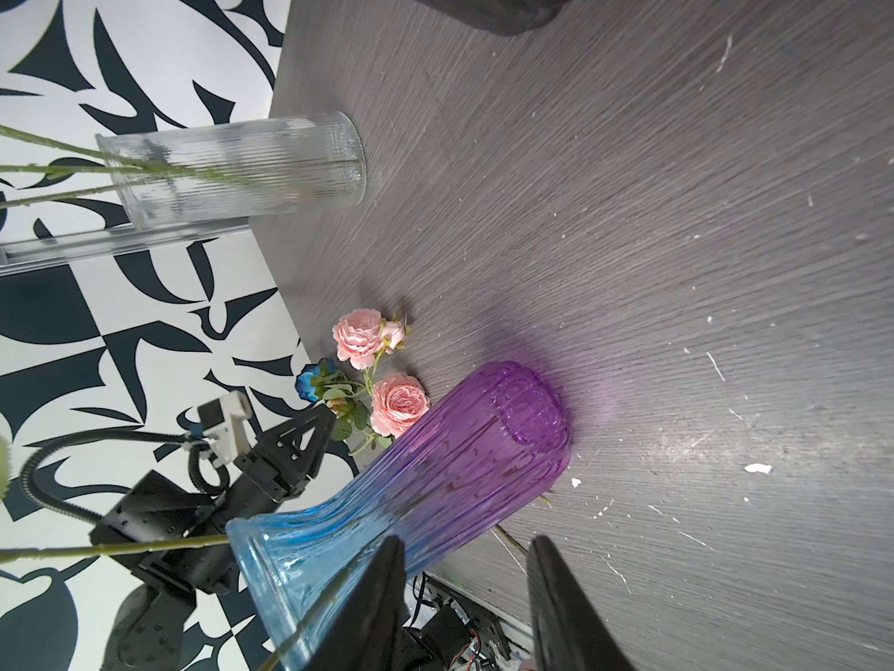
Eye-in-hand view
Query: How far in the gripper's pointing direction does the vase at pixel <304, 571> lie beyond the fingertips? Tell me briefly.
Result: About 5.7cm, forward only.
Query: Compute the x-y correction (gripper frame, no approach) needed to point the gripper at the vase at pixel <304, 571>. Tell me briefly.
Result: The gripper should go 7.9cm left and 9.2cm down.
